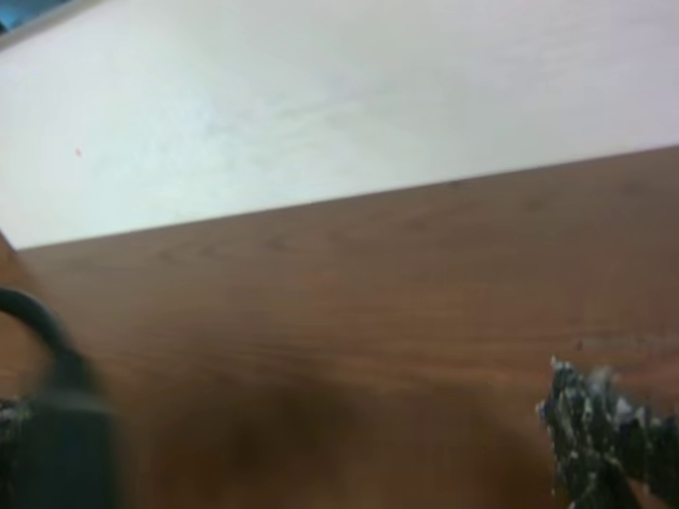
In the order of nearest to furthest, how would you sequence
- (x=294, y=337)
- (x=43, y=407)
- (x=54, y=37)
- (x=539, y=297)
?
(x=43, y=407) → (x=539, y=297) → (x=294, y=337) → (x=54, y=37)

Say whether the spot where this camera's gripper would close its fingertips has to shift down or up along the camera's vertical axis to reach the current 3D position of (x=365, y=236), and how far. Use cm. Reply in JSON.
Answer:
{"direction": "up", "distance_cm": 5.7}

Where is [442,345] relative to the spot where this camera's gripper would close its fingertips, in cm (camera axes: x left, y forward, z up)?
(-9.2, 29.8, -4.2)

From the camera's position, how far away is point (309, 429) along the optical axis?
358mm

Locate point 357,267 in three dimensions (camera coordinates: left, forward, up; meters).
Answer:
(-0.019, 0.528, -0.015)

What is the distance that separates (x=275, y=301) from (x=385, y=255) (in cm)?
13.7

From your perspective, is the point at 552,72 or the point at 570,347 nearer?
the point at 570,347

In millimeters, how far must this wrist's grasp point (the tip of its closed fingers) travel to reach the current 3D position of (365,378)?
302

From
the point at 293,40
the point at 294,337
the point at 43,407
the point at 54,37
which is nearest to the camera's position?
the point at 43,407

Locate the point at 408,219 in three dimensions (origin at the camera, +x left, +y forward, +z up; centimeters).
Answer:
(-8.5, 58.4, 4.4)

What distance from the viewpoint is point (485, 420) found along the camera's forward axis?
1.065 ft

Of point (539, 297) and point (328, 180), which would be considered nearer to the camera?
point (539, 297)

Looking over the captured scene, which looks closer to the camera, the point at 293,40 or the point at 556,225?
the point at 556,225

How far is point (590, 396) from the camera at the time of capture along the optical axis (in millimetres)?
84

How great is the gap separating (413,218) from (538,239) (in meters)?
0.15

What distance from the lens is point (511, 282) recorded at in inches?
17.17

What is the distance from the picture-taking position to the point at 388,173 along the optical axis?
657mm

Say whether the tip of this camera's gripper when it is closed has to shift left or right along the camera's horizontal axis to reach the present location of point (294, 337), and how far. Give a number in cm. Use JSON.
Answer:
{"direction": "left", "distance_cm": 3.8}

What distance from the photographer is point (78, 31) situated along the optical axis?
2.140 feet

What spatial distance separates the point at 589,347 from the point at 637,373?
3.5 cm

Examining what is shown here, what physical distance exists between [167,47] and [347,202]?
1.110 feet

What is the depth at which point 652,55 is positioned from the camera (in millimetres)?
505

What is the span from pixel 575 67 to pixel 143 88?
583 mm

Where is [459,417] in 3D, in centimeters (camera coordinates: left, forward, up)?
(-8.4, 33.2, -11.6)

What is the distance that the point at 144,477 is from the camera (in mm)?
359

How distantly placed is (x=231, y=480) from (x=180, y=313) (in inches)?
10.31

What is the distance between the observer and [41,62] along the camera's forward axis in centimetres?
69.8
